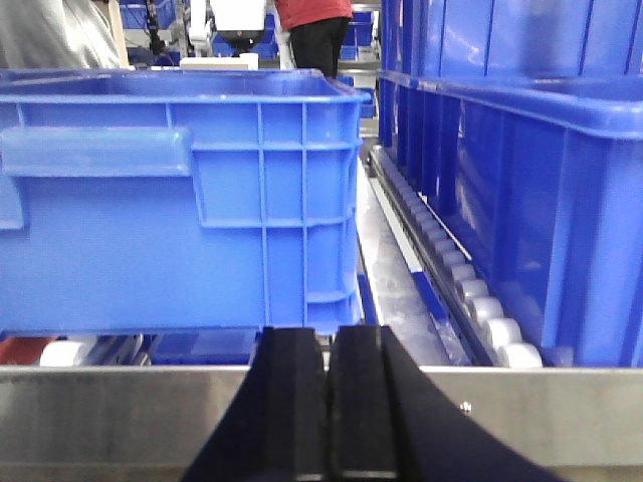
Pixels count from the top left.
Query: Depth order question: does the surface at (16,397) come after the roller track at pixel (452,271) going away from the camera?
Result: No
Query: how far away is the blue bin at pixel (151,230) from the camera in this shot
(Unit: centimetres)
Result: 31.1cm
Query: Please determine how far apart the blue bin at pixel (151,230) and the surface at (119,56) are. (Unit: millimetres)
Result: 1229mm
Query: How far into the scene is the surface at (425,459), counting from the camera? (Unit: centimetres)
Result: 6.7cm
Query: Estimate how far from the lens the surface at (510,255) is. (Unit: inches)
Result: 15.2in
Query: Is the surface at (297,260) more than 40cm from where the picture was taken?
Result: No
